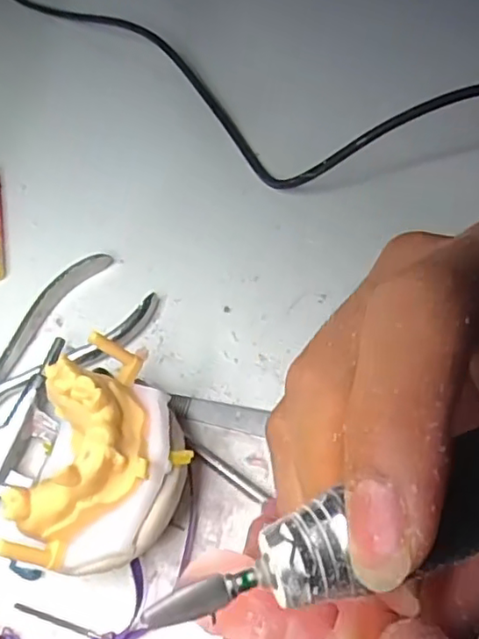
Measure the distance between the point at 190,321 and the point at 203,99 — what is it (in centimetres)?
15.3

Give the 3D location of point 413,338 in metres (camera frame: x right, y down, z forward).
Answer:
(0.029, 0.003, 0.101)

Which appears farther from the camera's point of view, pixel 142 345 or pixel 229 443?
pixel 142 345

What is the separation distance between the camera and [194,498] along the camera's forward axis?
255 mm

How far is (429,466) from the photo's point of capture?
0.307ft

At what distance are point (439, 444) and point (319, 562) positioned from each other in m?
0.028

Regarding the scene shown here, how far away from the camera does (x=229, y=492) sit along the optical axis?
10.01 inches

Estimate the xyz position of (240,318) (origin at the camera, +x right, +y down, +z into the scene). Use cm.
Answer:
(0.1, -0.1, 30.0)

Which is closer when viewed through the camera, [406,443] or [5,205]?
[406,443]

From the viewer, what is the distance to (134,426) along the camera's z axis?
223 millimetres

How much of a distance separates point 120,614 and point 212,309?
139 millimetres

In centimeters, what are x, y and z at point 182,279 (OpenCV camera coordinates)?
(-3.0, -2.1, 31.7)

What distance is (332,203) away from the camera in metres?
0.341

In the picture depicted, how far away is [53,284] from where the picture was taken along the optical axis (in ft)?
1.019

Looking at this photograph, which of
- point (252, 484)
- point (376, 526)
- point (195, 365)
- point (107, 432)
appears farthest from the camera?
point (195, 365)

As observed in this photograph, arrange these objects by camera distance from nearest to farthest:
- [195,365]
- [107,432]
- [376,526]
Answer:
1. [376,526]
2. [107,432]
3. [195,365]

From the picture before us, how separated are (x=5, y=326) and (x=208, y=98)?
0.592ft

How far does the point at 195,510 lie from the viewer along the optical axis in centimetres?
25.4

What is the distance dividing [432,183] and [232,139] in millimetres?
121

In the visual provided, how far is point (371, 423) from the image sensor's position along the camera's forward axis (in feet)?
0.321

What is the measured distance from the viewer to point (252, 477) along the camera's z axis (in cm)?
25.8

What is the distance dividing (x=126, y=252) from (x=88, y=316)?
43 millimetres

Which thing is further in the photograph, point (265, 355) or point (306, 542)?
point (265, 355)
